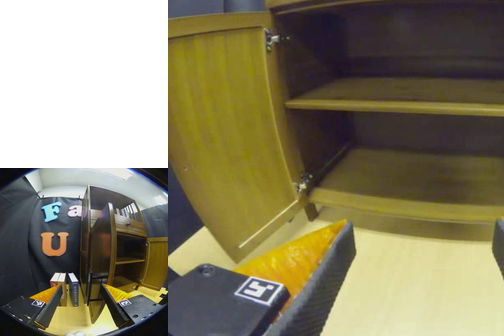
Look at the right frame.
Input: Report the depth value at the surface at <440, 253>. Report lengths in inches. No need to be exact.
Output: 23 inches.
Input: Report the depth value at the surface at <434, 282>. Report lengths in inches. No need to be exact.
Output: 20 inches.
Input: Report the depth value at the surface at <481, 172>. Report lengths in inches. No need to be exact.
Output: 26 inches.
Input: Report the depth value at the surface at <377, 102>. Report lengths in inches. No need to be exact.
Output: 20 inches.
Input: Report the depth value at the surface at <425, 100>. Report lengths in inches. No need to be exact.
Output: 19 inches.
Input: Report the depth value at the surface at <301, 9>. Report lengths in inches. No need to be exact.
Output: 17 inches.
